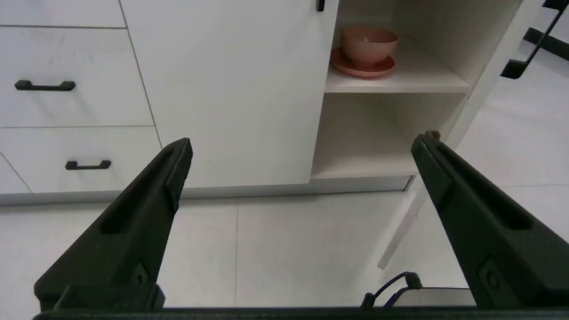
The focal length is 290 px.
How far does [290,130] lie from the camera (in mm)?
707

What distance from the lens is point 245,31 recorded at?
550 millimetres

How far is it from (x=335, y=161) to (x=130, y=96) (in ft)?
1.860

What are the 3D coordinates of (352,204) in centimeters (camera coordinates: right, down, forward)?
(21.6, 12.4, 91.4)

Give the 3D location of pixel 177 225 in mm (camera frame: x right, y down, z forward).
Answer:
(-302, 171, 826)

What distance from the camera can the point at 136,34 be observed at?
532 mm

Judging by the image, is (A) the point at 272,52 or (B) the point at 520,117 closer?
(A) the point at 272,52

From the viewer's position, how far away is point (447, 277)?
2.506ft

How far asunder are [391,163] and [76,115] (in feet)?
2.728

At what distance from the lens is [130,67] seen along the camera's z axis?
0.569 m

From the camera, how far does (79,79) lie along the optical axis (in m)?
0.578

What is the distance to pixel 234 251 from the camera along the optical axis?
784 mm

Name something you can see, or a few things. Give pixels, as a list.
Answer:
- pink bowl (369, 42)

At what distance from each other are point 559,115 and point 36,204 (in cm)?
221.4

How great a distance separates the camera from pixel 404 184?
94.9 cm

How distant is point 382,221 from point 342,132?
31.2cm

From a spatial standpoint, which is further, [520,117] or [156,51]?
[520,117]

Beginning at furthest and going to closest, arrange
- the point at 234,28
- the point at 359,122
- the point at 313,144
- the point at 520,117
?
the point at 520,117 > the point at 359,122 > the point at 313,144 > the point at 234,28
